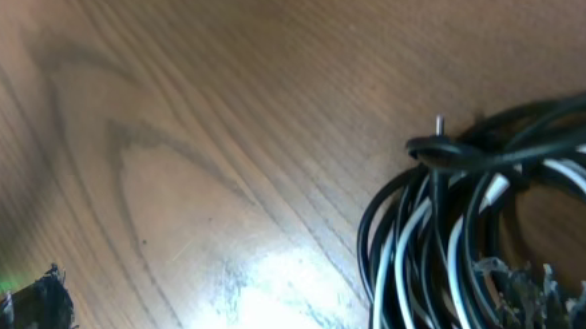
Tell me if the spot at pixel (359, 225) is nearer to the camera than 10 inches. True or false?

true

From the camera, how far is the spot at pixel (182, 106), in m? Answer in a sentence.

From the lens, the spot at pixel (182, 106) is about 0.243 metres away.

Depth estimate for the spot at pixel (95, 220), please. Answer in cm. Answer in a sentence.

The spot at pixel (95, 220) appears at a camera distance of 25.5 centimetres.

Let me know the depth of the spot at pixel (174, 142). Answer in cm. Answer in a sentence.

The distance between the lens and the spot at pixel (174, 142) is 24.3 centimetres.

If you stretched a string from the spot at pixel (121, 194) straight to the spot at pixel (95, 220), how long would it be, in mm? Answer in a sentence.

From the spot at pixel (121, 194) to the spot at pixel (95, 220) it is 24 millimetres.

